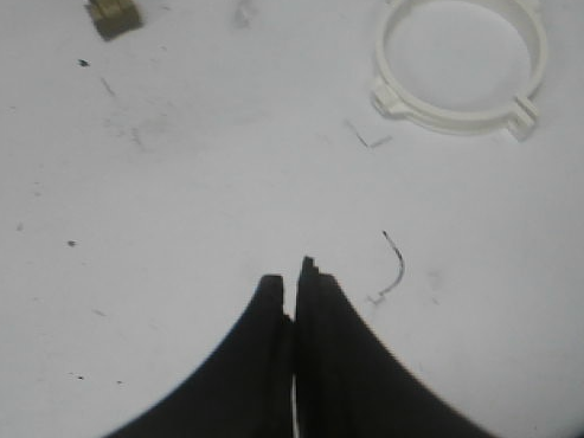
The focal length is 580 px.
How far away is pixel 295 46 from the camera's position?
17.19 inches

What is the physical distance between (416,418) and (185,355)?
30.0cm

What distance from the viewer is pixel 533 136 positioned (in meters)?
0.398

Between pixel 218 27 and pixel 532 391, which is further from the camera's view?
pixel 218 27

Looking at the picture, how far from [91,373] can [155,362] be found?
1.48 inches

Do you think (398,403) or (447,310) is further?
(447,310)

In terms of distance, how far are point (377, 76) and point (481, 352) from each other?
0.205 meters

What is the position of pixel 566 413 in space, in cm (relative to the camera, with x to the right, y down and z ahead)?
(15.3, 10.8, 33.1)

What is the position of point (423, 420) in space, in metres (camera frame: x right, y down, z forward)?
(0.015, 0.024, 0.070)

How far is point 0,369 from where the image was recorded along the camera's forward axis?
0.356 metres

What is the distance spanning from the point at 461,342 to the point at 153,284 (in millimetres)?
192

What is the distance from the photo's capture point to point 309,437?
89 mm

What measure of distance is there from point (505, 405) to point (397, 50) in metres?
0.254

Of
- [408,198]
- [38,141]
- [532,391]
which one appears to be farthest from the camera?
[38,141]

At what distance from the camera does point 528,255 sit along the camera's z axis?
1.204 ft

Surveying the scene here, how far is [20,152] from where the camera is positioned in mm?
413

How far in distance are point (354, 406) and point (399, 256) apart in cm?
30.6

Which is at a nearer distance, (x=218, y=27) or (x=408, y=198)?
(x=408, y=198)

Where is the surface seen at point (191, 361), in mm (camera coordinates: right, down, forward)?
(-60, 84, 353)

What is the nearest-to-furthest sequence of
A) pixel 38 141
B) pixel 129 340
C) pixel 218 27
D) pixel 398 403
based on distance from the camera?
1. pixel 398 403
2. pixel 129 340
3. pixel 38 141
4. pixel 218 27

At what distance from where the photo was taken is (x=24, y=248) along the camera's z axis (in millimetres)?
386

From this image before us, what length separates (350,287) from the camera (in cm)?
36.5

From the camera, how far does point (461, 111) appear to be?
40.6cm
